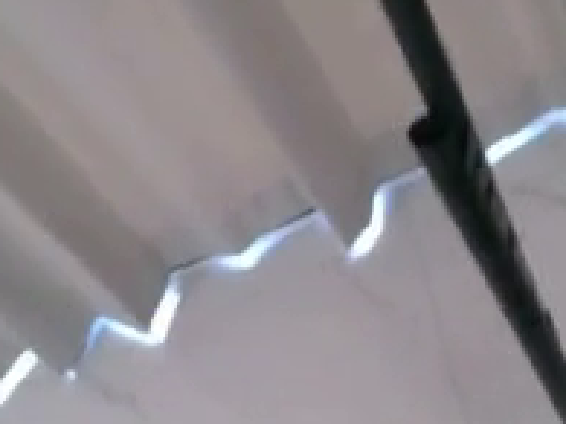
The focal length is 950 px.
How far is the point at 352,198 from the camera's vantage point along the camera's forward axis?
1.467 m

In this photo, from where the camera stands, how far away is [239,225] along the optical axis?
4.986ft

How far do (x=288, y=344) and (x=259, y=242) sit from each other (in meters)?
0.218

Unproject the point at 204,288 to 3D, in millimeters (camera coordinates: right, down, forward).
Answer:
(-126, 128, 1544)

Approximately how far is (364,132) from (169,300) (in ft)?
1.396

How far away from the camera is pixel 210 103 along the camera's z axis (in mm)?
1329

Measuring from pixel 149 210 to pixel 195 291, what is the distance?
0.170 metres

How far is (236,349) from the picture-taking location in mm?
1430

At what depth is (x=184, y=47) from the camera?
4.081 feet

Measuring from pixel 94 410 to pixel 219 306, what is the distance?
0.257 metres

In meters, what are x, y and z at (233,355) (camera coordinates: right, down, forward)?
(-0.073, 0.220, 1.424)

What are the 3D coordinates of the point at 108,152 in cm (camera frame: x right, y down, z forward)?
(-24.8, -8.3, 136.2)

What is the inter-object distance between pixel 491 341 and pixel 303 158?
37.3 cm

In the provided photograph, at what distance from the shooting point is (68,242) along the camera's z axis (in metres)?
1.382

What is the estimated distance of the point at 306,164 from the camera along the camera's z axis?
1381mm

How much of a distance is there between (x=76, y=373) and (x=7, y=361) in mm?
116

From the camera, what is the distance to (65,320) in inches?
59.22

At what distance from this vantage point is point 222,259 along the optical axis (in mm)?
1565
